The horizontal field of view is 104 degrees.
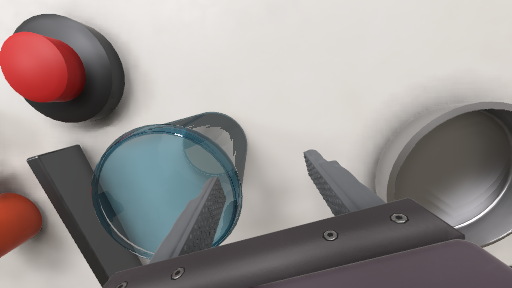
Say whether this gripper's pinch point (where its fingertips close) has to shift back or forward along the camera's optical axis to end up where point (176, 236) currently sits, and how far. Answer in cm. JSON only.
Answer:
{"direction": "back", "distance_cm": 7.7}

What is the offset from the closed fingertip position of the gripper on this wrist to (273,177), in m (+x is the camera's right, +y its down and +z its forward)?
(0.017, 0.017, 0.095)

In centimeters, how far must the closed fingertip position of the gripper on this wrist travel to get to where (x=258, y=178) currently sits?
9.7

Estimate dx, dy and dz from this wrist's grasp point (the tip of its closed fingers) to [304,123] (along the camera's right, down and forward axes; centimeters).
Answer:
(5.5, -5.5, 7.7)

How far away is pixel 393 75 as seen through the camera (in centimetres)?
24.5

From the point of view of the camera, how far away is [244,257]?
6.4 centimetres

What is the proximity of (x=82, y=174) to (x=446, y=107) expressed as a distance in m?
0.450

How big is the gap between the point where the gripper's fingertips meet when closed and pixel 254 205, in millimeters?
121

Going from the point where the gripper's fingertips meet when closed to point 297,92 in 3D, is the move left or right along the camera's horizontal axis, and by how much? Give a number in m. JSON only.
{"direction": "right", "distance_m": 0.045}

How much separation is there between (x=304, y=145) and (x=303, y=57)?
10.8 cm

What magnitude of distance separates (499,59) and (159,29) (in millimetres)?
402

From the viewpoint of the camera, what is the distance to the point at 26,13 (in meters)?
0.234

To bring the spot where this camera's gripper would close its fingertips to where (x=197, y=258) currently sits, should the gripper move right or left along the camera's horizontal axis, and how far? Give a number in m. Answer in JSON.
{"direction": "left", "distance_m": 0.027}

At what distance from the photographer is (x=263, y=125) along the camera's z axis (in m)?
0.261

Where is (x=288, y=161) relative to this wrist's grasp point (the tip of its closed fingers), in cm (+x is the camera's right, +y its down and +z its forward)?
(3.7, -0.5, 8.9)

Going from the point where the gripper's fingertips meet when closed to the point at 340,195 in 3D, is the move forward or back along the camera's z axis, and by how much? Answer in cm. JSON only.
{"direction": "back", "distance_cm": 8.4}

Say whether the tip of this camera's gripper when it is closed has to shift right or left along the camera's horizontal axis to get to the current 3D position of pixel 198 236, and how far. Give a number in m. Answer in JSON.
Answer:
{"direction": "left", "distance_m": 0.040}

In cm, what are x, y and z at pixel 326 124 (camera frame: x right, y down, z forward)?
(9.1, -2.5, 26.0)

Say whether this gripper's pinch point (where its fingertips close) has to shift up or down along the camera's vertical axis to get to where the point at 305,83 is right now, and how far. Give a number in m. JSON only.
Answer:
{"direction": "up", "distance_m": 0.103}

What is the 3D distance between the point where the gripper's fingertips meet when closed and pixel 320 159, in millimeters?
56
